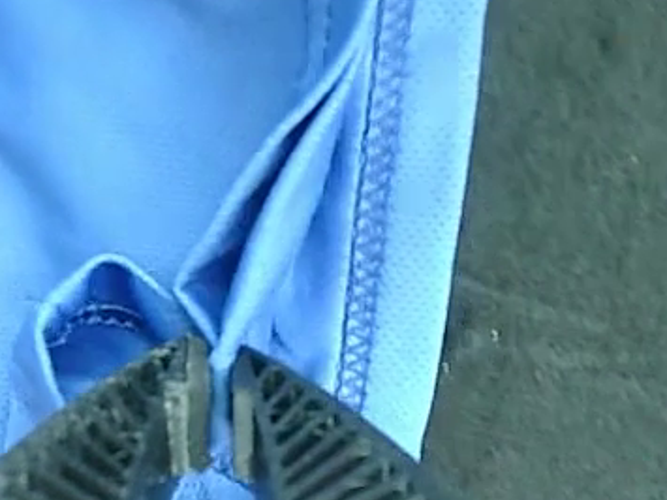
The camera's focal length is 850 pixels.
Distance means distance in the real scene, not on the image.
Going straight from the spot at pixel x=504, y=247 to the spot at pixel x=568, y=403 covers 35 mm.
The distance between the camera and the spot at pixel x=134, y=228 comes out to 153 mm.
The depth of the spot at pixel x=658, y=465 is 184 mm.
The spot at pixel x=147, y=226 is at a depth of 153 mm.
